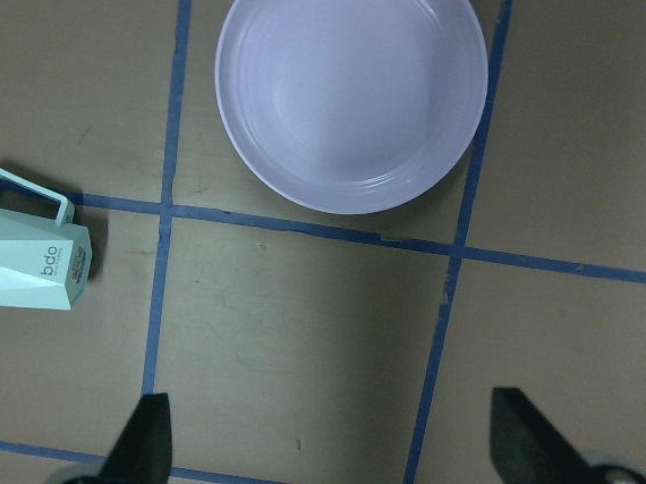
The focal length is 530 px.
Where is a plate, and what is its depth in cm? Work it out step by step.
Position in the image: (353, 53)
Edges: (215, 77), (486, 77)
Size in the image = 486 - 215 = 271 px
Physical size ~ 20.0 cm
Depth = focal length * physical size / size in the image = 530 * 20.0 / 271 = 39.1 cm
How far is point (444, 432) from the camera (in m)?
0.47
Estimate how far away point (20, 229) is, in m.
0.38
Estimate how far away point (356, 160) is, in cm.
41.8
